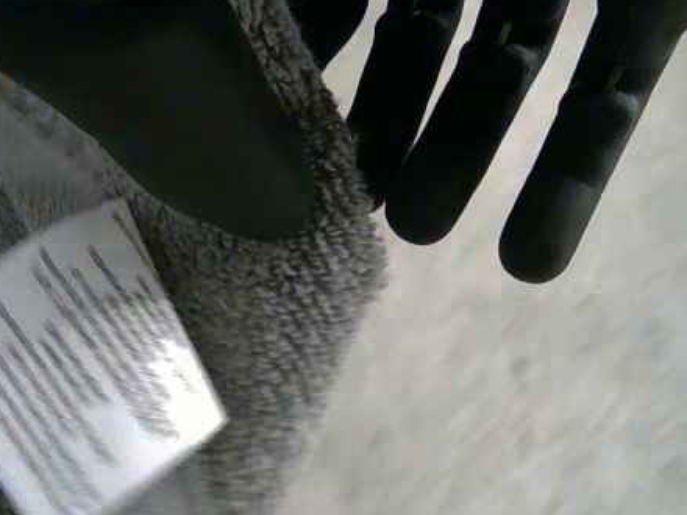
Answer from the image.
- the surface at (678, 134) distance from viewpoint: 860 mm
- the surface at (664, 453) depth (from camera): 723 mm
- lens-to-surface at (381, 487) distance: 566 mm
- the surface at (523, 447) depth value: 641 mm
- 3D dist the surface at (678, 134) to the surface at (489, 203): 365 mm
- the surface at (489, 203) depth value: 696 mm
